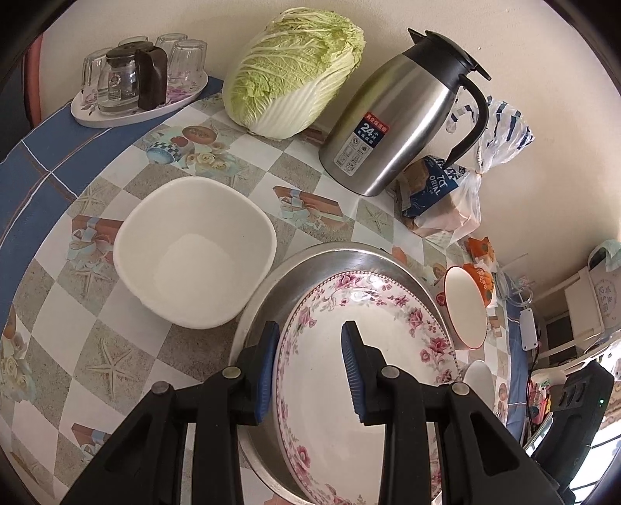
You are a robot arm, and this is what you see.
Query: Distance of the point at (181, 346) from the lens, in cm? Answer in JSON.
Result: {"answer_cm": 16.7}
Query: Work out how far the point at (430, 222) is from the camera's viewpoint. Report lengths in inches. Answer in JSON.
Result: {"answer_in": 12.6}
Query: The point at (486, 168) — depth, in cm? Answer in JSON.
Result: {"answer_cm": 25.5}
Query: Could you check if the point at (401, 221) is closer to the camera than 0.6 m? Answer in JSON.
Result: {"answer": true}
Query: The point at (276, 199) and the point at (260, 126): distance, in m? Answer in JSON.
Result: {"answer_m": 0.111}
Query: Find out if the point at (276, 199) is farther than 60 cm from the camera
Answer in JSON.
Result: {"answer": false}
